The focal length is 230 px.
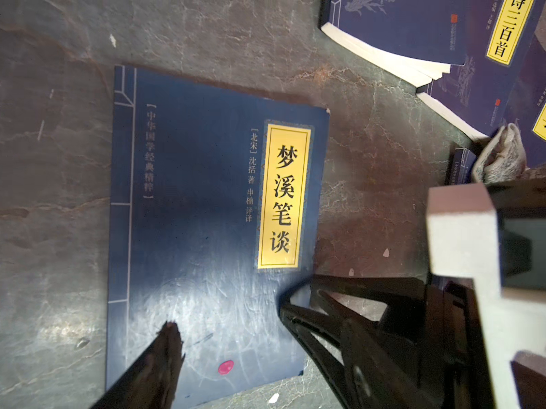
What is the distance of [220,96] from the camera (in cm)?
14.5

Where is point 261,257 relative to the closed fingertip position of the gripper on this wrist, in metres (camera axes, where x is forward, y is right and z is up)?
(0.070, -0.004, 0.014)

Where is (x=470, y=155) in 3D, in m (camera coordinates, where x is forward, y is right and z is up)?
(0.276, 0.225, 0.053)

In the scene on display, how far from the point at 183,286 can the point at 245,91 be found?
128 millimetres

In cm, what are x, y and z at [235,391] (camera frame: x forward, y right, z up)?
(16.4, -2.7, -12.6)

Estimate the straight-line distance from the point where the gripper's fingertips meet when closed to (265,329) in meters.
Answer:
0.09

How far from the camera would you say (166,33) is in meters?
0.13

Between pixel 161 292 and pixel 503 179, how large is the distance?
373 millimetres

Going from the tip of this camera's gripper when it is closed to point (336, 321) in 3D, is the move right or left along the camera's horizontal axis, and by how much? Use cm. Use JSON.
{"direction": "right", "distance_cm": 4.4}

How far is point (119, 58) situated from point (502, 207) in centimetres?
18.8

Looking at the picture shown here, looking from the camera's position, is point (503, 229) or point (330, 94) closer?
point (503, 229)

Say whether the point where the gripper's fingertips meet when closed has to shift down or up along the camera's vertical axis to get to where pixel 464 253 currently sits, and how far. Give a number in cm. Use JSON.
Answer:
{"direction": "up", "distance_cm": 3.2}

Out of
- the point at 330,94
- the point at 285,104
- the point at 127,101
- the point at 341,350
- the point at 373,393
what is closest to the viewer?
the point at 373,393

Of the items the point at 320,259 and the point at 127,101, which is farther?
the point at 320,259

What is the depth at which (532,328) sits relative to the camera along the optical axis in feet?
0.29

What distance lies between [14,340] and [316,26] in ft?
0.86

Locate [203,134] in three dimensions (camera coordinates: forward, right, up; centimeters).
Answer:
(14.1, -4.4, 4.1)

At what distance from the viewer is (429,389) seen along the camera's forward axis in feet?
0.37

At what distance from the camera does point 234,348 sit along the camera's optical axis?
162mm

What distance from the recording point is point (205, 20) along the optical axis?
0.14 m

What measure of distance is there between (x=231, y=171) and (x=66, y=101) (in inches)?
3.61

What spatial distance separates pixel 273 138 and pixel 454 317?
15.4cm

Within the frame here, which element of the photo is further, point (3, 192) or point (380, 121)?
point (380, 121)

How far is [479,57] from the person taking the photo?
0.27m

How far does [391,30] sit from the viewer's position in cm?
19.4

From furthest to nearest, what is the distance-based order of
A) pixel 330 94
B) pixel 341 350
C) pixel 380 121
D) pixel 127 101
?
pixel 380 121
pixel 330 94
pixel 127 101
pixel 341 350

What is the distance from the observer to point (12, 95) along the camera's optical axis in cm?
10.2
